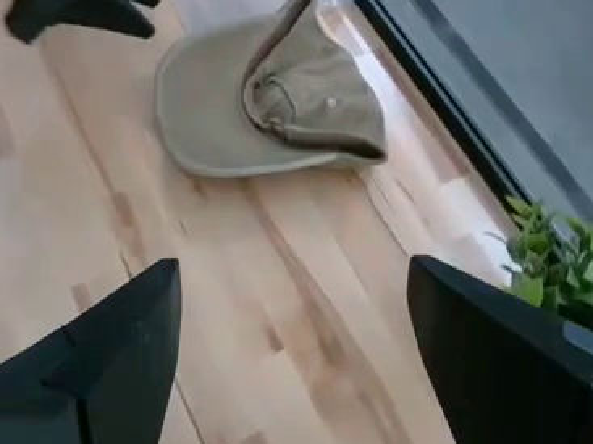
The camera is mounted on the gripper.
The estimated depth of the spot at <561, 297> from the camera is 372 millimetres.
Of the spot at <267, 241> and the spot at <401, 128>, the shallower in depth is the spot at <267, 241>.
Between the spot at <91, 21> and the spot at <267, 241>, the distance is 222 millimetres.
